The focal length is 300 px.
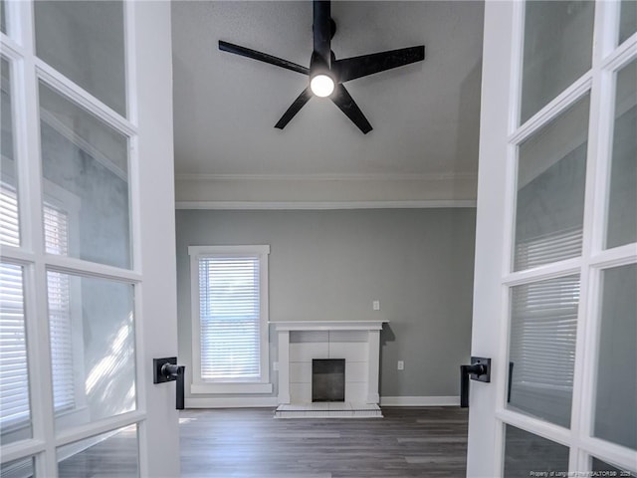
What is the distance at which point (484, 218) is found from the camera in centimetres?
92

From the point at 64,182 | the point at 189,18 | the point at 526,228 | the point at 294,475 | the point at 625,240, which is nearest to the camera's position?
the point at 625,240

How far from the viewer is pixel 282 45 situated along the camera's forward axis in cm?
202

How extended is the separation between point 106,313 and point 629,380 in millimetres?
1118

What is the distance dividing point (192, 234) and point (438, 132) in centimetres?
306

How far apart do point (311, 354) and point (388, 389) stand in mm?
1067

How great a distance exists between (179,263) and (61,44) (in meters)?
3.42

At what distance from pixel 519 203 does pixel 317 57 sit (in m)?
1.44

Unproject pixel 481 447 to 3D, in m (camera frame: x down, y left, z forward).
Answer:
(0.62, -0.48, 0.90)

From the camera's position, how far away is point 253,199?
3775 mm

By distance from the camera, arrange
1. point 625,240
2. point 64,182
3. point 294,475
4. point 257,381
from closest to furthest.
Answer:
1. point 625,240
2. point 64,182
3. point 294,475
4. point 257,381

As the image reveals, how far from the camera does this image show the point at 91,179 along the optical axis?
0.74 m

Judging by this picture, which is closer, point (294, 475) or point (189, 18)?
point (189, 18)

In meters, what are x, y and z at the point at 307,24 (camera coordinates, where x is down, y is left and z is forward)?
(-1.33, 0.07, 1.88)

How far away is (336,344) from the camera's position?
12.4 ft

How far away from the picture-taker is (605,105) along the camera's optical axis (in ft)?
1.89

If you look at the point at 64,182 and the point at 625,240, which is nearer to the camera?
the point at 625,240

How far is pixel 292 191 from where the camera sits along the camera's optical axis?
3.79 metres

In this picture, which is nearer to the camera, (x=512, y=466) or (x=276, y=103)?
(x=512, y=466)

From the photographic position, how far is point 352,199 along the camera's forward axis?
3789 mm

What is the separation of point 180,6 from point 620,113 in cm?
213

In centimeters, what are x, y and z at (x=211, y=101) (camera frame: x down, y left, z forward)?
(-114, 88, 250)

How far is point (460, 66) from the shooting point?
7.03 ft
